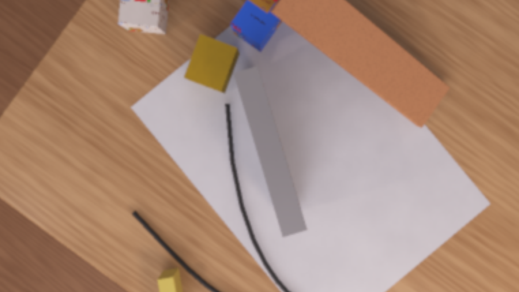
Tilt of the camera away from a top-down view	4°
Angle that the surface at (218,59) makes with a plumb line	90°
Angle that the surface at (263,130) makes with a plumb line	90°
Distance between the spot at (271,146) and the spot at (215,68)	4.7 inches
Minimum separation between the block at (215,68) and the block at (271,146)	0.4 inches
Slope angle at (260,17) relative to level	0°
